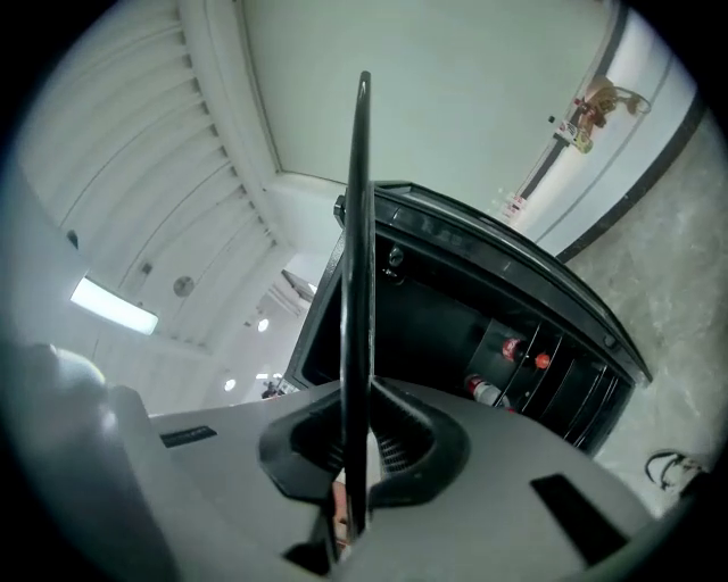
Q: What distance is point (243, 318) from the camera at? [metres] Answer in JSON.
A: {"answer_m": 2.299}
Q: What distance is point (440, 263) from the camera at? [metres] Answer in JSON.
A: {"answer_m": 0.300}
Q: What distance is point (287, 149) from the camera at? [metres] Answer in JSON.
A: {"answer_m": 1.409}
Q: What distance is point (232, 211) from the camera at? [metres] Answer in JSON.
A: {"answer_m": 1.747}
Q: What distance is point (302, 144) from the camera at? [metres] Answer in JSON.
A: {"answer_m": 1.305}
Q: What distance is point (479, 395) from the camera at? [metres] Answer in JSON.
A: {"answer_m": 0.395}
